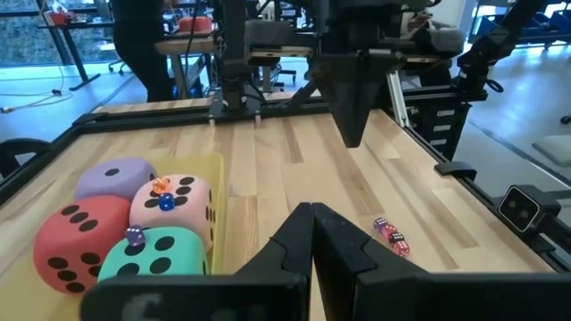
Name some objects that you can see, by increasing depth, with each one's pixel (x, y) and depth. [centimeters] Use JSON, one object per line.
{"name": "teal foam die", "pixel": [165, 251], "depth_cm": 25.2}
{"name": "small purple die", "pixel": [135, 236], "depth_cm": 25.5}
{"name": "small blue die", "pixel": [166, 201], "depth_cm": 30.2}
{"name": "pink foam die", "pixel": [193, 210], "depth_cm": 30.8}
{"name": "yellow tray", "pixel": [24, 296], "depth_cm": 31.3}
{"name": "small orange die", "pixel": [161, 185], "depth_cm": 32.8}
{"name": "black camera", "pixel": [525, 208], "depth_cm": 34.4}
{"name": "purple foam die", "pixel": [122, 177], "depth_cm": 35.7}
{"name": "small purple die", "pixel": [378, 223], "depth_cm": 37.0}

